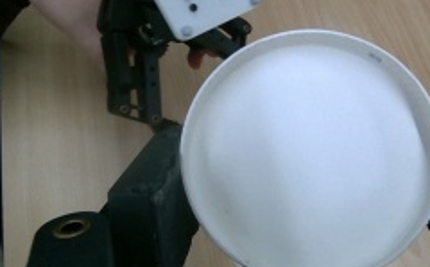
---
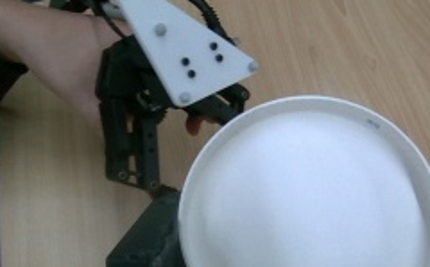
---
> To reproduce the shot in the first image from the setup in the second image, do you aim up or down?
down
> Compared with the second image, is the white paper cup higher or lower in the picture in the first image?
higher
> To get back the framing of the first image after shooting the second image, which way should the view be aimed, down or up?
down
